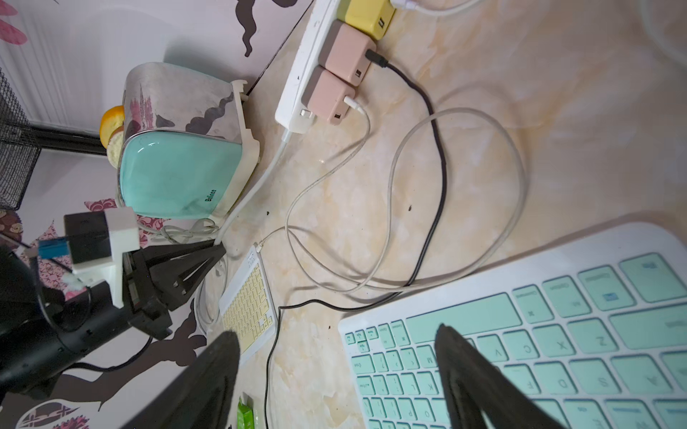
[request] Euclidean distance, fingertips → the black plug in inches? Say it as you would aloud.
[reply] ten inches
[request] Say whether the mint-keyed wireless keyboard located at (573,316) is left of the gripper. Yes or no?
[reply] no
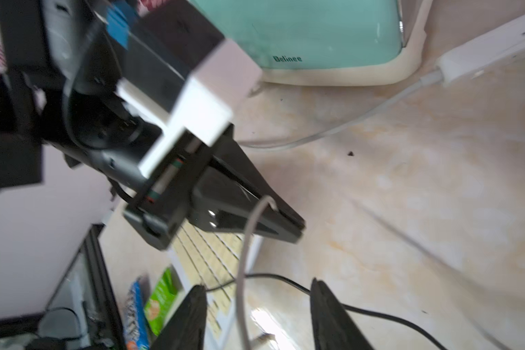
[request] Euclidean distance, fingertips → the yellow keyboard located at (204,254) in inches? Say it as you would aloud.
[reply] twelve inches
